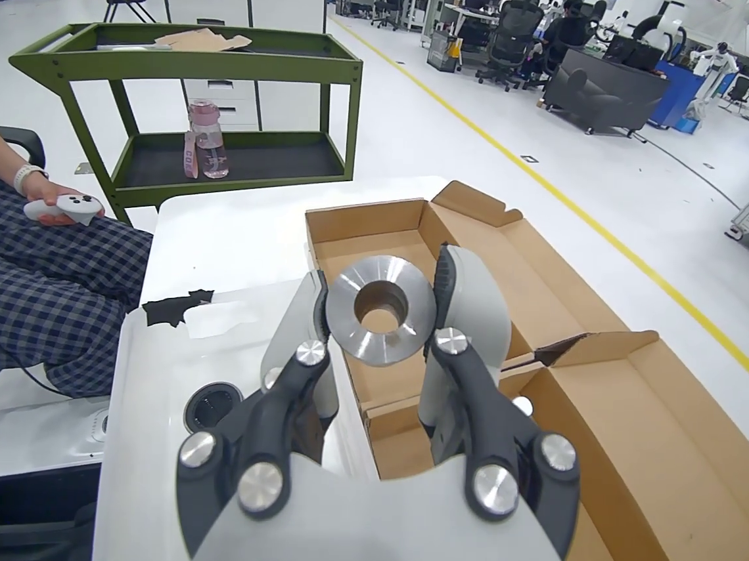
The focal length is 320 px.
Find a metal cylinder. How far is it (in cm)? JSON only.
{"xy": [389, 283], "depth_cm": 11.4}
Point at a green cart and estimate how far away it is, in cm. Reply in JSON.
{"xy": [147, 175], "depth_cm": 91.7}
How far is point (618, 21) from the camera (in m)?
3.14
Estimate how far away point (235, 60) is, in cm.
67.9
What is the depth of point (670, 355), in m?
0.44
